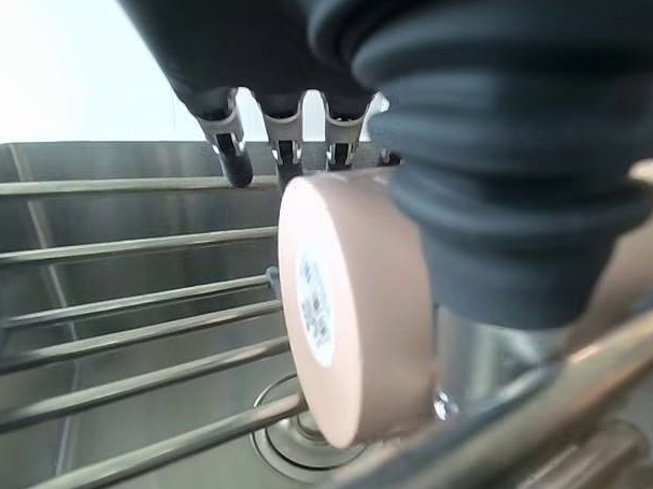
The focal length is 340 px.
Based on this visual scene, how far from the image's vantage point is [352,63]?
6.2 centimetres

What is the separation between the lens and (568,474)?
65 mm

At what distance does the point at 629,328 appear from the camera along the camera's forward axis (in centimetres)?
6.5

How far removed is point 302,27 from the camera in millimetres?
67

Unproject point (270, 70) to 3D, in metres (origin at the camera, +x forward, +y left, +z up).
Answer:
(0.083, 0.013, 0.042)

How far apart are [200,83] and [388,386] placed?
0.294ft

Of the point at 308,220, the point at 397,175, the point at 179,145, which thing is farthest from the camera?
the point at 179,145

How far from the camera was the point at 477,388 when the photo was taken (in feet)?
0.205

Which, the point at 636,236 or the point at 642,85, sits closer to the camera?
the point at 642,85

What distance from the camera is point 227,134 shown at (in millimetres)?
144

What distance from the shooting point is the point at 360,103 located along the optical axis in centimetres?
13.3

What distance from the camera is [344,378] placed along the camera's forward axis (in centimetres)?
8.1

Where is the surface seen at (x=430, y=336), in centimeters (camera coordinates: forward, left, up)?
(7.5, -2.4, -2.1)

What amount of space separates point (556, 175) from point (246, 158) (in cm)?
14.4

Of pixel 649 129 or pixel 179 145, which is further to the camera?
pixel 179 145

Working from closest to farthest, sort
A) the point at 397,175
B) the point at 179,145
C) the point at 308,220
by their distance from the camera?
the point at 397,175 → the point at 308,220 → the point at 179,145

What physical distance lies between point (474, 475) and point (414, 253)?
0.043 meters

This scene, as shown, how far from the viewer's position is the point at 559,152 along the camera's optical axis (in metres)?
0.044

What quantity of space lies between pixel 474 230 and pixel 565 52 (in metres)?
0.024

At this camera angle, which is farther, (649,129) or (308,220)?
(308,220)

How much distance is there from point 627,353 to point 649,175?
53mm

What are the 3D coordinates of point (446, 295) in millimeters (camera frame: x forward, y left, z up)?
(62, -23, -10)
